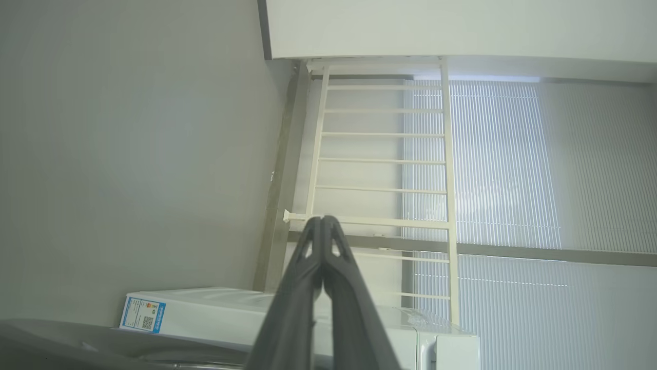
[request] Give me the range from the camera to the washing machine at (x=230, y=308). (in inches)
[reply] 20.8 in
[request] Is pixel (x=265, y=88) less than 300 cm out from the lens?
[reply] yes
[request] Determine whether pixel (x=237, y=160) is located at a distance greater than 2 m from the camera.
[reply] no
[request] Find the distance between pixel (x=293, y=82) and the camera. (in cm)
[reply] 155.4 cm
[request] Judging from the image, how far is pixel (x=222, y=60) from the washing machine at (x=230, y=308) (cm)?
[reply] 80.3 cm
